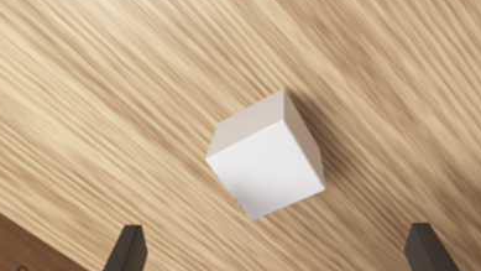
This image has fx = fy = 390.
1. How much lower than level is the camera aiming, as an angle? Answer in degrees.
63 deg
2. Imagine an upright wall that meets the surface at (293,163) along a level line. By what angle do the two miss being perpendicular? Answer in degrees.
0 deg
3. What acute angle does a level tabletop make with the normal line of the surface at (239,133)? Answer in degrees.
0 deg
